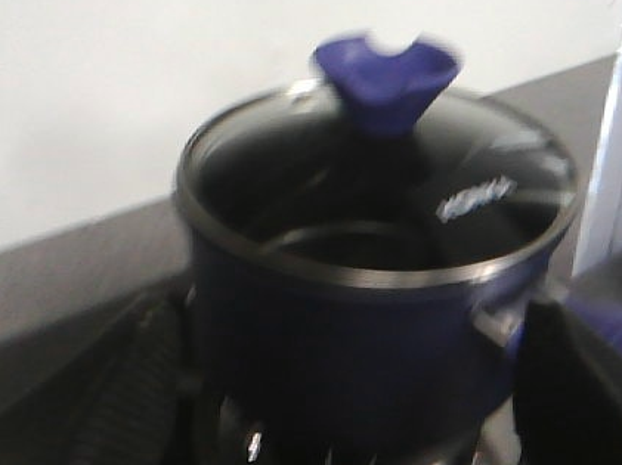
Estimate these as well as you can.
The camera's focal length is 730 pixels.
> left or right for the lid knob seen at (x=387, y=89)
right
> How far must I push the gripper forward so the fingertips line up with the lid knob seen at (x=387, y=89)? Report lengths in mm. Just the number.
184
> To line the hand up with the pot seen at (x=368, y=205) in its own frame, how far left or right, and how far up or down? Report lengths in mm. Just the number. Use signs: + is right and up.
8, -44
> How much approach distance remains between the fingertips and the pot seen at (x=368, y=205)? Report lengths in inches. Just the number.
5.6
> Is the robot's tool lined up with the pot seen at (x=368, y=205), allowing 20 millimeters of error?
nope
